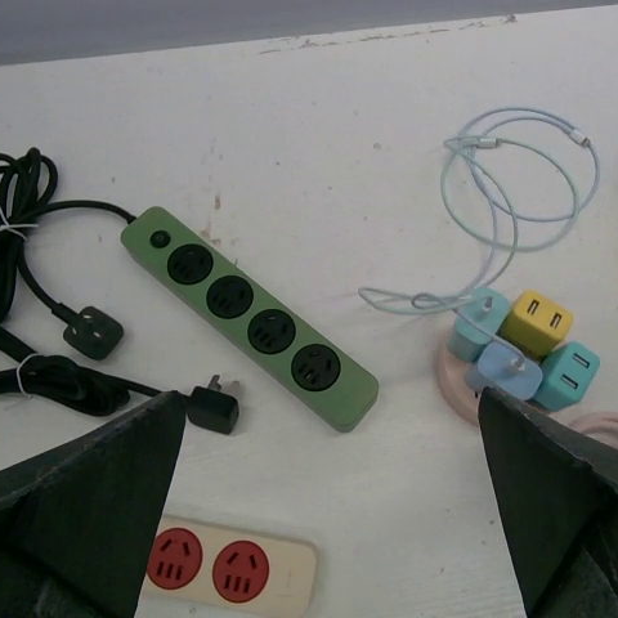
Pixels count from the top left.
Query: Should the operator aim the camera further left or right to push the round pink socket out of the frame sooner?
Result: left
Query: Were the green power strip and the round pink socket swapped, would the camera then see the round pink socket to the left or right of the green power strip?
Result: left
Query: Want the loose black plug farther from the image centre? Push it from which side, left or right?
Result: right
